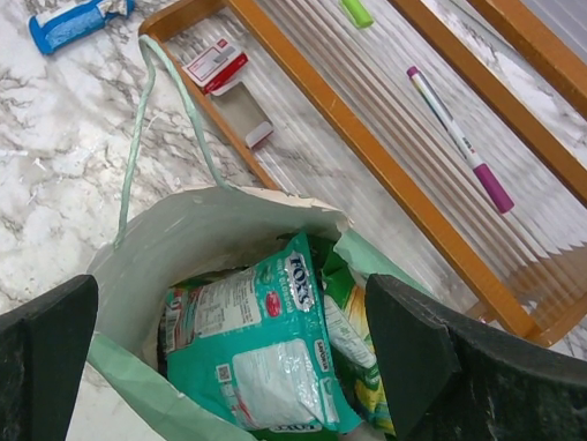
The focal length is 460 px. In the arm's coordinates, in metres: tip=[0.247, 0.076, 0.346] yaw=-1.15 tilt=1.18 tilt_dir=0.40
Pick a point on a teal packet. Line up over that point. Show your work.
Teal packet: at (273, 351)
Spot straight below the gripper: (227, 329)
Gap right in the picture: about 0.032 m
Gap up in the picture: about -0.017 m
Picture right, in the arm's axes = (cos(yaw), sin(yaw)) = (cos(-1.15), sin(-1.15)) = (0.408, -0.913)
Picture up, in the arm's axes = (-sin(yaw), cos(yaw)) = (0.913, 0.408)
Move = gap right * picture right + gap up * picture up = 0.032 * (0.408, -0.913) + (-0.017) * (0.913, 0.408) = (-0.002, -0.036) m
New position = tip + move = (0.247, 0.076) + (-0.002, -0.036) = (0.245, 0.040) m
Distance to move = sqrt((-0.002)^2 + (-0.036)^2) = 0.036 m
Lined up before the move (within 0.02 m)? 0.036 >= 0.02, so no
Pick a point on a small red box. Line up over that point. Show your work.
Small red box: at (216, 62)
Spot straight below the gripper: (227, 329)
Gap right in the picture: about -0.015 m
Gap up in the picture: about 0.312 m
Picture right, in the arm's axes = (cos(yaw), sin(yaw)) = (cos(-1.15), sin(-1.15)) = (0.408, -0.913)
Picture up, in the arm's axes = (-sin(yaw), cos(yaw)) = (0.913, 0.408)
Move = gap right * picture right + gap up * picture up = -0.015 * (0.408, -0.913) + 0.312 * (0.913, 0.408) = (0.279, 0.141) m
New position = tip + move = (0.247, 0.076) + (0.279, 0.141) = (0.526, 0.217) m
Distance to move = sqrt(0.279^2 + 0.141^2) = 0.313 m
Lined up before the move (within 0.02 m)? 0.313 >= 0.02, so no
